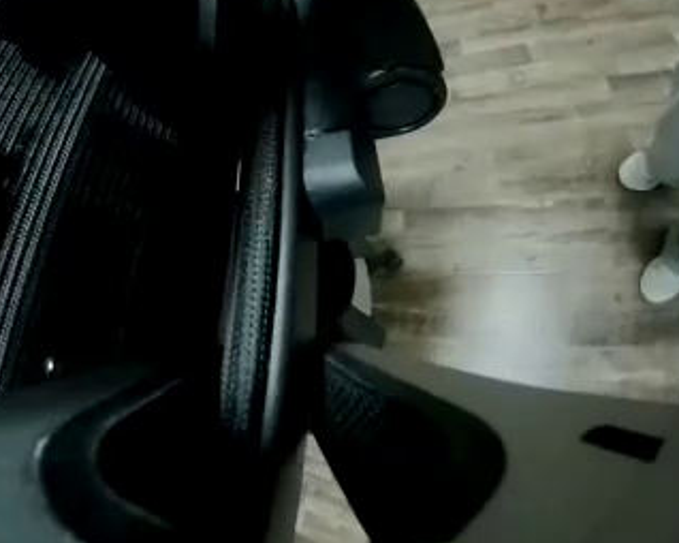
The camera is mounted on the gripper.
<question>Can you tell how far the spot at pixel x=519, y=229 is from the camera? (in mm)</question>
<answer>The camera is 930 millimeters from the spot at pixel x=519, y=229.</answer>
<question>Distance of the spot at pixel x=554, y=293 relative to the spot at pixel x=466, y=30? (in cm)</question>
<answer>About 104.4 centimeters, straight-line.</answer>
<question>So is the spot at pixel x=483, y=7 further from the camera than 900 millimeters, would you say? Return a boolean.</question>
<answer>True</answer>
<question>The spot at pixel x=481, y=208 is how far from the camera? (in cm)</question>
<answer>It's 98.7 centimeters away.</answer>
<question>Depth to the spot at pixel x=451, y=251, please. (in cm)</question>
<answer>About 100.3 centimeters.</answer>
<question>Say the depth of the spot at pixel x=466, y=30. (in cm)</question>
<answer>The camera is 108.7 centimeters from the spot at pixel x=466, y=30.</answer>
